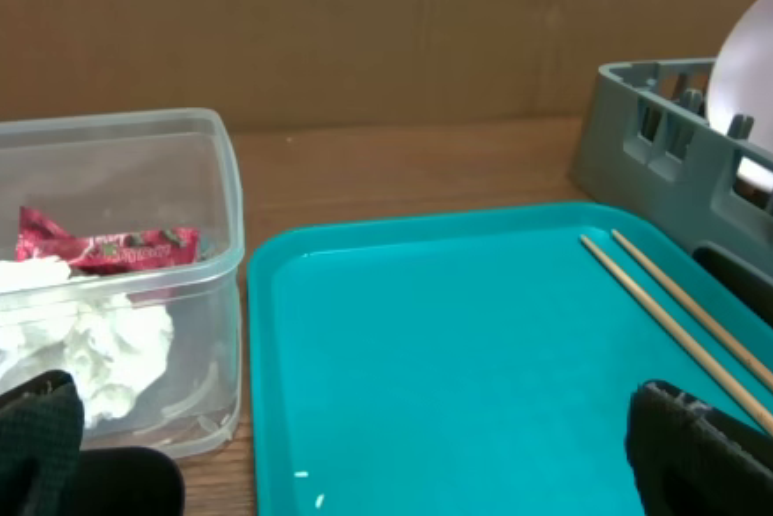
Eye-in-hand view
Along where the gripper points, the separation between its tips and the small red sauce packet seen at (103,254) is 22.2 cm.
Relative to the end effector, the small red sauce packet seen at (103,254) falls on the left.
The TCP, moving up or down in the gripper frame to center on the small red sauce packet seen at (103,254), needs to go 10.7 cm down.
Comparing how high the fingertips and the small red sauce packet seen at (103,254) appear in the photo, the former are lower.
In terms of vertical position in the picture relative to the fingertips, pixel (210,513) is further down.
